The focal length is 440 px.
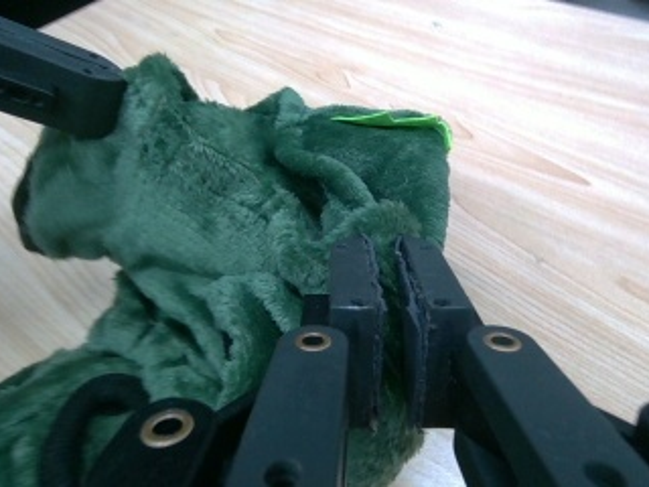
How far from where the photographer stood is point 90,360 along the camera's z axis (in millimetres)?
183

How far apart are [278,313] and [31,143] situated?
12.06 inches

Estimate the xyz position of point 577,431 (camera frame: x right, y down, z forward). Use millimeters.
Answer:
(30, 22, 50)

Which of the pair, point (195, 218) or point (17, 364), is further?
point (17, 364)

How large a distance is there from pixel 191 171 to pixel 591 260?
18.5 cm

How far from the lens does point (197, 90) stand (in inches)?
13.28

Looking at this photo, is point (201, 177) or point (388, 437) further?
point (201, 177)

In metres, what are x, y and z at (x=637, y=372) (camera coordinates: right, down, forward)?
(0.127, 0.052, 0.173)

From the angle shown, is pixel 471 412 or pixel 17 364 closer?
pixel 471 412

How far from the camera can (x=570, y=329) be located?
0.615 ft

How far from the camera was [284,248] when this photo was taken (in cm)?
10.8

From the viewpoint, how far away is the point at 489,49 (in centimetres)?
32.3

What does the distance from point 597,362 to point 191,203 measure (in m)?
0.17

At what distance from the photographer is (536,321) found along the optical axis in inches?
7.55

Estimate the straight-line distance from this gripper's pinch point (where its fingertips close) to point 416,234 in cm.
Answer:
1.3

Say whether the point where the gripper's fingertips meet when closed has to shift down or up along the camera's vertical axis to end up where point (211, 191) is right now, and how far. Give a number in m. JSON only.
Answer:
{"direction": "up", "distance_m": 0.023}

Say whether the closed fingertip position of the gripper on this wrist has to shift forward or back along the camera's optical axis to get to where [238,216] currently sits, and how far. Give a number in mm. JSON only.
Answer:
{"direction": "forward", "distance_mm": 22}

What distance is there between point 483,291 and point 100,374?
16.8 cm

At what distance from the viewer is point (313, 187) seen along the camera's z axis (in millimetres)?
134

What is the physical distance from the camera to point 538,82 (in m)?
0.29

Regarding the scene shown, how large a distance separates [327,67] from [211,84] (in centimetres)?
8.9

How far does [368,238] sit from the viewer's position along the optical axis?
0.10m

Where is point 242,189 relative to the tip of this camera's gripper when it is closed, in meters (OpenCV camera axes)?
(-0.038, -0.023, 0.025)

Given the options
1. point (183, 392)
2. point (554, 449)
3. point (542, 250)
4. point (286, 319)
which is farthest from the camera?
point (542, 250)

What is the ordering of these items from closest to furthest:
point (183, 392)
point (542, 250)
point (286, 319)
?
point (286, 319) < point (183, 392) < point (542, 250)

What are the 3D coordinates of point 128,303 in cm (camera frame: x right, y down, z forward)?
(-8.3, 2.5, 19.1)

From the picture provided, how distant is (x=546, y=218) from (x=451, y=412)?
7.08 inches
